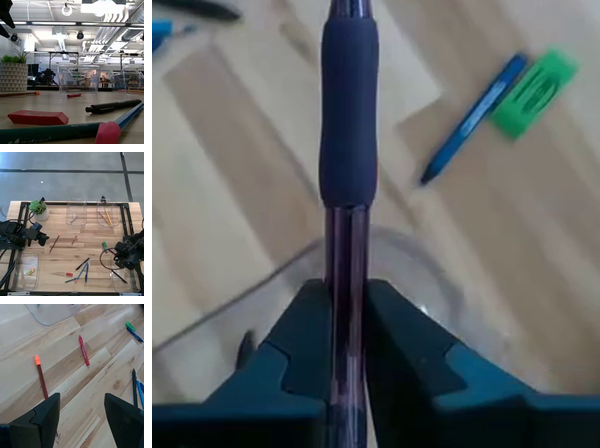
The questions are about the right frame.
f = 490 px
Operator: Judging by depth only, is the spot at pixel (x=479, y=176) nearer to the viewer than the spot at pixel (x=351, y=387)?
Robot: no
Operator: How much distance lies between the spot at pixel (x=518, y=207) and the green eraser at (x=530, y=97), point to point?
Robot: 6.0 cm
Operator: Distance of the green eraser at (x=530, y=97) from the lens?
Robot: 27.7 cm
